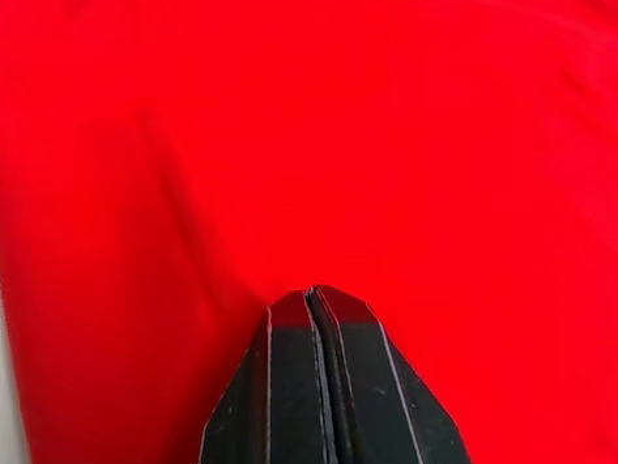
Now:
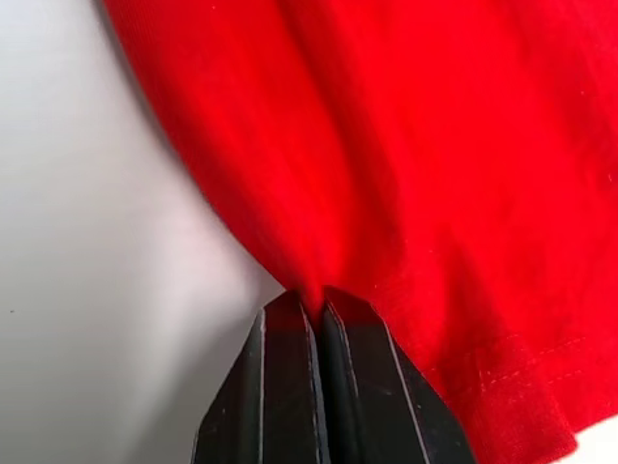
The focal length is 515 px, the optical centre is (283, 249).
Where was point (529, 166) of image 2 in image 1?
out of view
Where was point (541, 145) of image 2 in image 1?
out of view
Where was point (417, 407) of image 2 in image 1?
on the gripper
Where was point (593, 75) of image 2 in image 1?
out of view
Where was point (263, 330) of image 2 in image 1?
on the gripper
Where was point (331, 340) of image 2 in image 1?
on the gripper
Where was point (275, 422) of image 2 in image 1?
on the gripper
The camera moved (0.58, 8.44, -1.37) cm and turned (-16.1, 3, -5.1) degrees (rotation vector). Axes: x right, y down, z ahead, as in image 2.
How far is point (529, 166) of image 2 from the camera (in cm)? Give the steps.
Match in image 1: out of view, so can't triangulate
Depth by eye ≈ 11.8 cm
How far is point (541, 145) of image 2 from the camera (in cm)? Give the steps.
Match in image 1: out of view, so can't triangulate
Depth by eye ≈ 12.0 cm
